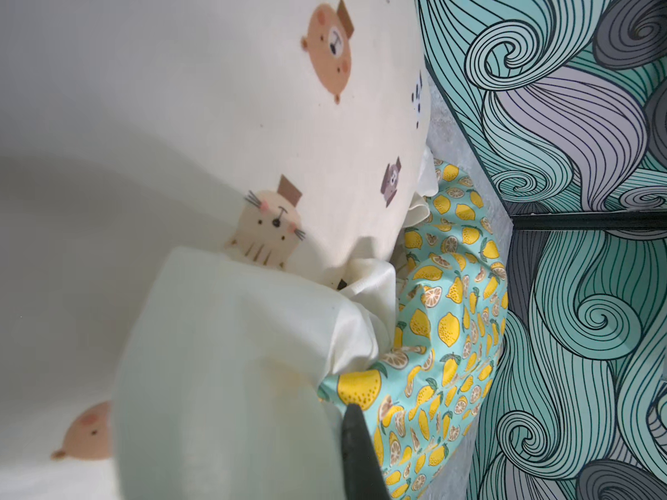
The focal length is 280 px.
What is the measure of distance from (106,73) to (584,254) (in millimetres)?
879

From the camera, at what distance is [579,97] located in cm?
42.4

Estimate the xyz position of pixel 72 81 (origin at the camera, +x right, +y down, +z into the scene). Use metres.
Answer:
(-0.057, -0.034, 0.062)

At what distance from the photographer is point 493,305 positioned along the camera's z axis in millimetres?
286

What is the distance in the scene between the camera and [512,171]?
614 millimetres

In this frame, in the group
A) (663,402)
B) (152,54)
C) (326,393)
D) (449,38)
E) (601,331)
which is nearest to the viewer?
(152,54)

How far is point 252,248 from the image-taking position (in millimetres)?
102

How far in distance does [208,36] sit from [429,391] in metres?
0.22

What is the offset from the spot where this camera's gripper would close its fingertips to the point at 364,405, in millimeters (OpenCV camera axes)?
(15, 29, 59)

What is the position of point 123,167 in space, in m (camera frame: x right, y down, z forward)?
(-0.053, -0.020, 0.072)

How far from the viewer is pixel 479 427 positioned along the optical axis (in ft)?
2.28

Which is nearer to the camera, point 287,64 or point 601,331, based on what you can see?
point 287,64

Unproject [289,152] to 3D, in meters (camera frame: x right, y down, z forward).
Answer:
(-0.016, -0.034, 0.105)

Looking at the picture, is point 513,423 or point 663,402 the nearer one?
point 663,402

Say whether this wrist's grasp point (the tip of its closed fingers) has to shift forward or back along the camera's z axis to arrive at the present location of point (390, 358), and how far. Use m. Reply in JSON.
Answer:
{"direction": "forward", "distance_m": 0.084}

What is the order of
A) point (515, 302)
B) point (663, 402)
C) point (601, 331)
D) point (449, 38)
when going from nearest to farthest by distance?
point (449, 38) → point (663, 402) → point (601, 331) → point (515, 302)

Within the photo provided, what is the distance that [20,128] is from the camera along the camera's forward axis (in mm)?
60

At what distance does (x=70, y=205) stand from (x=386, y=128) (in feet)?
0.47

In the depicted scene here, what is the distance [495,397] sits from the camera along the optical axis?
0.69m

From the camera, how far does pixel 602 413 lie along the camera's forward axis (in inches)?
21.97

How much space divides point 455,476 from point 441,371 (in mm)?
537

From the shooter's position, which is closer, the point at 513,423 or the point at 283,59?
the point at 283,59

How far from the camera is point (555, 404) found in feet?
2.01

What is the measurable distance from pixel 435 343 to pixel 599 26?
0.43m

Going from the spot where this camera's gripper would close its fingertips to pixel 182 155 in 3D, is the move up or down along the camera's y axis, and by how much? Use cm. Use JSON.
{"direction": "up", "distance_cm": 7.6}

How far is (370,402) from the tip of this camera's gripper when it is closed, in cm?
7.3

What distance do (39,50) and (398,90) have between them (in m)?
0.15
